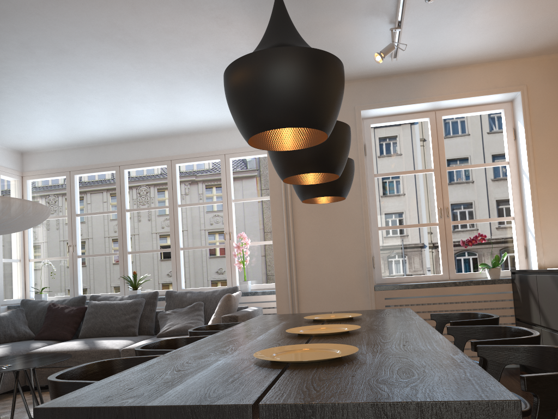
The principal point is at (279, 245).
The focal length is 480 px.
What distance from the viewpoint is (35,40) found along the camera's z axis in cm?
353

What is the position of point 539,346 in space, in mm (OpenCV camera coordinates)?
(868, 336, 1605)

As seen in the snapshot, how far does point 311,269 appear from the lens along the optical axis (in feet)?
15.2

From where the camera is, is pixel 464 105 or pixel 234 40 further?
pixel 464 105

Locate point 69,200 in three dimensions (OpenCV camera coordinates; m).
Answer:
(-2.68, -0.58, 6.17)

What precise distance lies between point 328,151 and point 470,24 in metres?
2.36

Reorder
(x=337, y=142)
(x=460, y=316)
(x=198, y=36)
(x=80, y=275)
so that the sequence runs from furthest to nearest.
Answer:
(x=80, y=275)
(x=198, y=36)
(x=460, y=316)
(x=337, y=142)

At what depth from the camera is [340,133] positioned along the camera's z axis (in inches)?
85.8

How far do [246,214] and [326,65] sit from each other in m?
59.7

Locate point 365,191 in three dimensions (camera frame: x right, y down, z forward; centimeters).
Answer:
(82, -51, 456)

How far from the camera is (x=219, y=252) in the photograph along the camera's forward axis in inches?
2414

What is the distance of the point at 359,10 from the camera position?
340 cm

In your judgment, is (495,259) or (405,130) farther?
(405,130)

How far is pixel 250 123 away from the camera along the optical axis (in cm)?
153

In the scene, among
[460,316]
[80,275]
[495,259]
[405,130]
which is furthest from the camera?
[405,130]

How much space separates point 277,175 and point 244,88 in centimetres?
324

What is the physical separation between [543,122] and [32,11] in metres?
4.18

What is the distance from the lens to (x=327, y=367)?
4.61 ft

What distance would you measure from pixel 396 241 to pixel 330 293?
50885 mm

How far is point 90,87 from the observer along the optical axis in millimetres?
4404

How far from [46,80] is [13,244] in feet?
129

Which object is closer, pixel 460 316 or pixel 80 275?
pixel 460 316

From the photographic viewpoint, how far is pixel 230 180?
19.0ft
